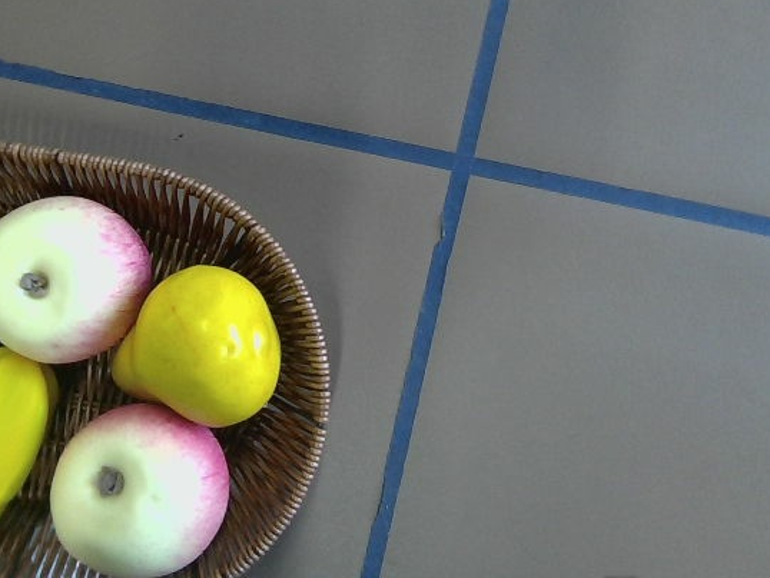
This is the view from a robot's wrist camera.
If every pixel's x is replaced by the image width minus x, which side of the apple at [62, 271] does the yellow fruit at [198, 352] land on, left or right?

left

If a pointer landed on the apple when it was meant for the yellow fruit at [198, 352], which direction would correct it, left or right?

right

